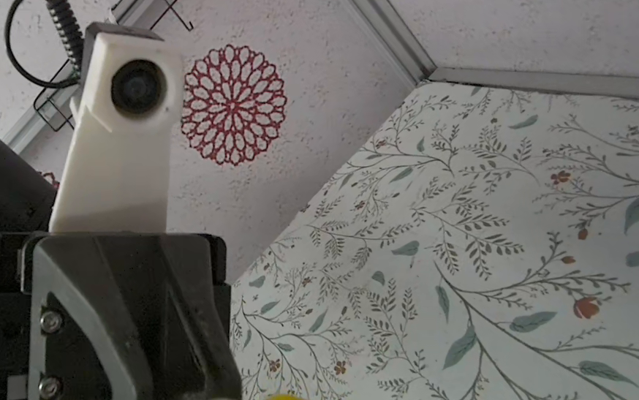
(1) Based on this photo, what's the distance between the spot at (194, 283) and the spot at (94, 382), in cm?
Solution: About 4.7 centimeters, straight-line.
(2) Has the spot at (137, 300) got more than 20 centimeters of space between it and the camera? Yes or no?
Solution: no
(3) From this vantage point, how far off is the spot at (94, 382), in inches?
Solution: Its depth is about 6.1 inches.
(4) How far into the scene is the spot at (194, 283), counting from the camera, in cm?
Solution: It's roughly 15.9 centimeters from the lens.
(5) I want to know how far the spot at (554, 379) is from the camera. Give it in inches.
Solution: Roughly 15.3 inches.
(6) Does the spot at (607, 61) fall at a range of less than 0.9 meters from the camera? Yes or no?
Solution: yes
